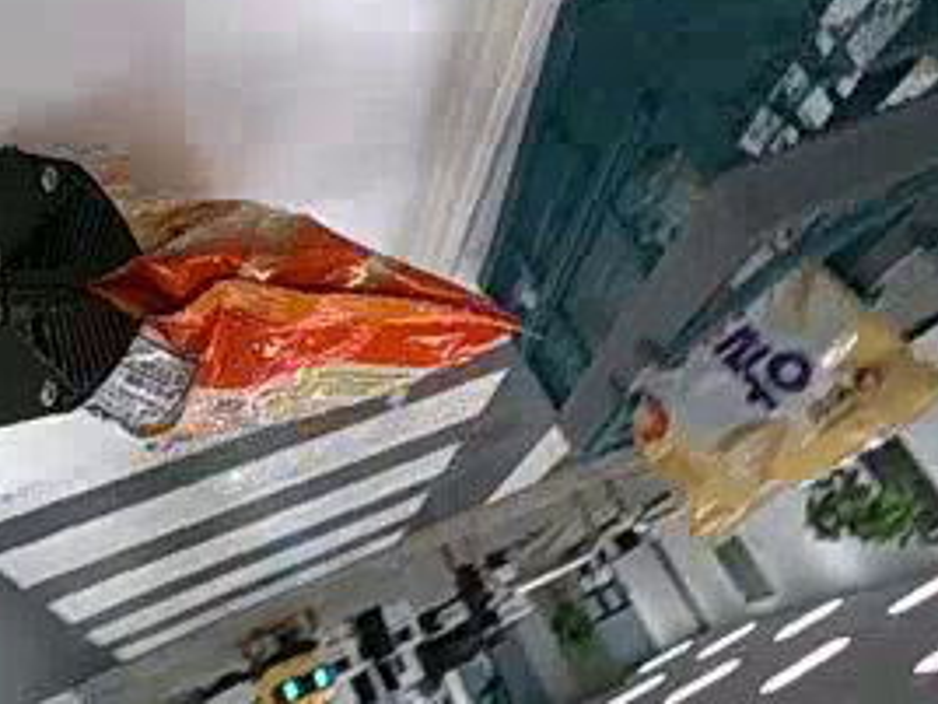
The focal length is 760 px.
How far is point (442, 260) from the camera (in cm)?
47.1
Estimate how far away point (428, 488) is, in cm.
497.0
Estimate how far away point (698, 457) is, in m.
0.49
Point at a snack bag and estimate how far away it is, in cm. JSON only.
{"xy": [803, 383], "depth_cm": 47.2}
